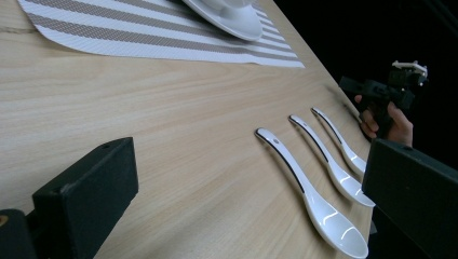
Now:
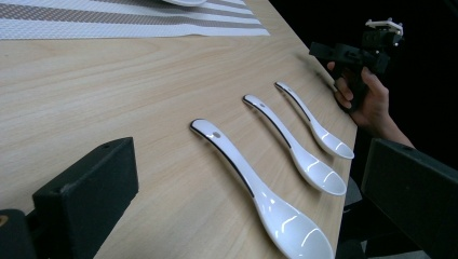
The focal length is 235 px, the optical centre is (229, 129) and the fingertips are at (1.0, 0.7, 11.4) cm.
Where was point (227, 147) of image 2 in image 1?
[283, 151]
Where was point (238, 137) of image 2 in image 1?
[289, 146]
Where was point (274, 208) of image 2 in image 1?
[318, 205]
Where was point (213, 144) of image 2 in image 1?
[273, 147]
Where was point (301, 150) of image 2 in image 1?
[336, 166]
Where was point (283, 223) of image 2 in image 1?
[325, 218]
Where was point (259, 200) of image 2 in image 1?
[308, 195]
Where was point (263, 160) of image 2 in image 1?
[307, 167]
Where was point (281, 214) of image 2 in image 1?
[323, 210]
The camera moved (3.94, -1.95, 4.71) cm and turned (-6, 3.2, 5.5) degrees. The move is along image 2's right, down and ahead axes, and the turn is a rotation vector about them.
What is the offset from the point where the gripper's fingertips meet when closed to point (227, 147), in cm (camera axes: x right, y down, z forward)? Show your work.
Same point in image 1: (283, 151)
Lens distortion: small
With the camera's turn undone = (283, 151) rotated by (6, -3.2, -5.5) degrees = (270, 122)
Shift in x = 270 - 227 = 43 px
Pixels from centre = 270 - 229 = 41 px
Depth = (focal length * move right - pixels from centre * move ahead) / shift = (235 * 3.94 - 41 * 4.71) / 43 = (925.9 - 193.11) / 43 = 732.79 / 43 = 17.0 cm
Right of the camera = (x - centre x) * depth / focal length = (227 - 229) * 17.0 / 235 = -0.1 cm
Down from the camera = (y - centre y) * depth / focal length = (147 - 129) * 17.0 / 235 = 1.3 cm
From the fingertips = (right, down, depth) - fingertips = (-0.1, 1.3, 17.0) - (1.0, 0.7, 11.4) = (-1.1, 0.6, 5.6) cm
Between the fingers? no
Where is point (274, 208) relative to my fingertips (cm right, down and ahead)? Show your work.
Same point in image 1: (318, 205)
Lens distortion: small
With the camera's turn undone = (318, 205) rotated by (6, -3.2, -5.5) degrees = (307, 170)
Shift in y = 170 - 208 = -38 px
Pixels from centre = 170 - 129 = 41 px
Depth = (focal length * move down - pixels from centre * move ahead) / shift = (235 * (-1.95) - 41 * 4.71) / (-38) = (-458.25 - 193.11) / (-38) = -651.36 / (-38) = 17.1 cm
Right of the camera = (x - centre x) * depth / focal length = (274 - 229) * 17.1 / 235 = 3.3 cm
Down from the camera = (y - centre y) * depth / focal length = (208 - 129) * 17.1 / 235 = 5.7 cm
From the fingertips = (right, down, depth) - fingertips = (3.3, 5.7, 17.1) - (1.0, 0.7, 11.4) = (2.3, 5.0, 5.7) cm
Between the fingers? no
